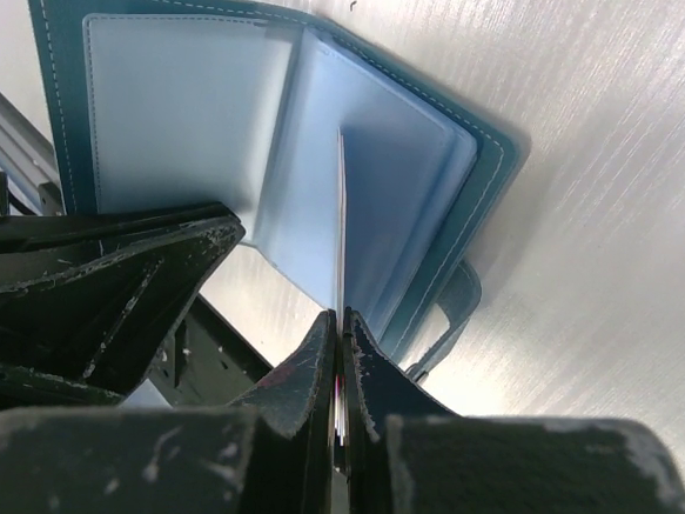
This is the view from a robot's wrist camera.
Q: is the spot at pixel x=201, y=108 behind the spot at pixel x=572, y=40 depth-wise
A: Yes.
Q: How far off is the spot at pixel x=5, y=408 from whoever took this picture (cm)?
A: 14.2 centimeters.
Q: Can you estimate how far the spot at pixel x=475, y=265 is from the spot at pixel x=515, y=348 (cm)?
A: 2.9 centimeters.
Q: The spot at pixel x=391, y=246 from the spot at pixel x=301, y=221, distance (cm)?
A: 4.5 centimeters.
